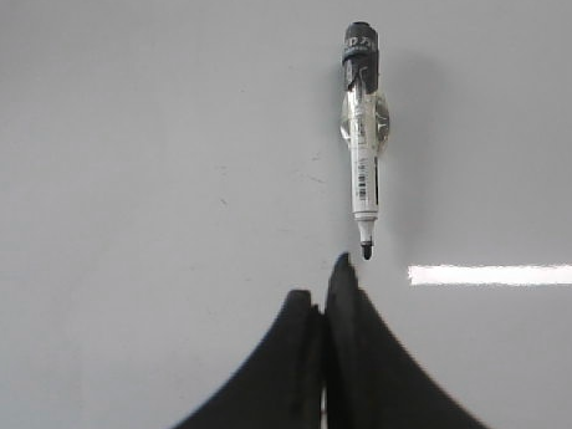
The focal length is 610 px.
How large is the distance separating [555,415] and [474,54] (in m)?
0.207

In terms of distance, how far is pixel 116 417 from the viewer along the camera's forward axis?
353mm

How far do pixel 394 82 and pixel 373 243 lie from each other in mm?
97

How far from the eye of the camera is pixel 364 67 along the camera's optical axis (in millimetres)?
324

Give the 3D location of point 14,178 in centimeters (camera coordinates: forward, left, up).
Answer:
(38.0, 16.2, 2.2)

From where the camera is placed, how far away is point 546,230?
1.099 feet

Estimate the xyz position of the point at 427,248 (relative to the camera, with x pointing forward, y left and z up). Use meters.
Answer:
(0.343, -0.080, -0.019)

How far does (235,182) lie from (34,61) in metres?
0.150

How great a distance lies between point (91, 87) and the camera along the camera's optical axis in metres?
0.382

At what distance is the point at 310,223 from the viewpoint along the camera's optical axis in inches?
13.92

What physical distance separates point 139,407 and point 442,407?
306 mm

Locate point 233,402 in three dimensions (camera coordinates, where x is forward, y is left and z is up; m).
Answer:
(0.076, 0.006, -0.023)

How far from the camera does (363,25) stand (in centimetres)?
32.3

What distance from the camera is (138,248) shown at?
0.364 m

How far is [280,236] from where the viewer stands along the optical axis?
1.163 ft

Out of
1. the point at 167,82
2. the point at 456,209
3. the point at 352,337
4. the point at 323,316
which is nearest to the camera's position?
the point at 352,337

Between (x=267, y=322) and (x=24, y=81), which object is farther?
(x=24, y=81)

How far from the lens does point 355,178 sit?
0.333m

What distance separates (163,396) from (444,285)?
16.9cm

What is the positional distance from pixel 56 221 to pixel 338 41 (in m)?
0.199

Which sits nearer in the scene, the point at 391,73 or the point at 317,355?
the point at 317,355

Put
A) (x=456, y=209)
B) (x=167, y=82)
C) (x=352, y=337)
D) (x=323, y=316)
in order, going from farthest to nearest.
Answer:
(x=167, y=82), (x=456, y=209), (x=323, y=316), (x=352, y=337)

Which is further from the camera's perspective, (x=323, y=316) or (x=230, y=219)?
(x=230, y=219)
